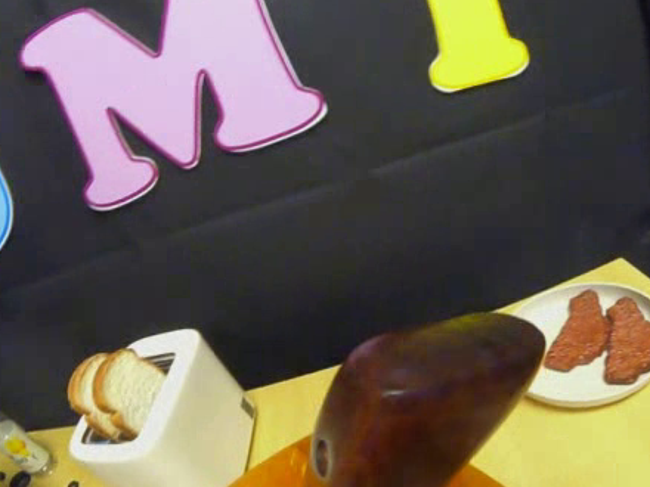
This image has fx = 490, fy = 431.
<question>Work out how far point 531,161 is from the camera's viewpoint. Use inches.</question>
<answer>26.0</answer>
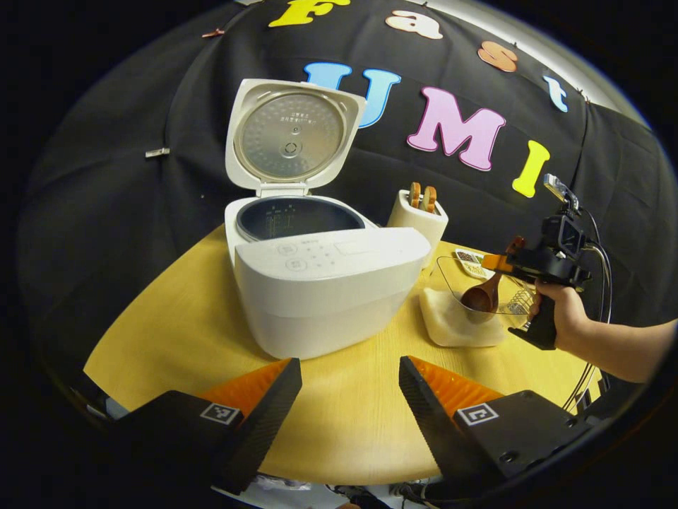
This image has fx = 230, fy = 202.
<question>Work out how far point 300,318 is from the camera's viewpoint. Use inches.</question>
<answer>8.1</answer>
